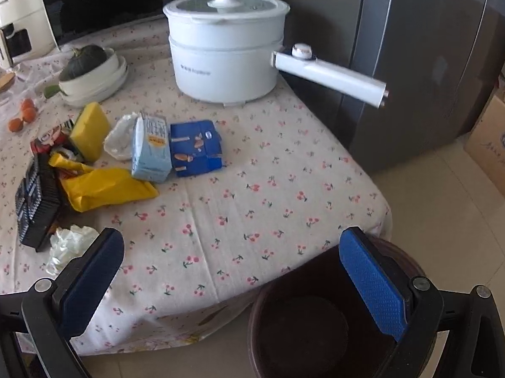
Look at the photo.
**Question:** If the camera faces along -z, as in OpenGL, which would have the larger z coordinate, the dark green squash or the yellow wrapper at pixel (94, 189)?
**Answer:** the yellow wrapper

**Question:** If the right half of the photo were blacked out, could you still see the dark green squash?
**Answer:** yes

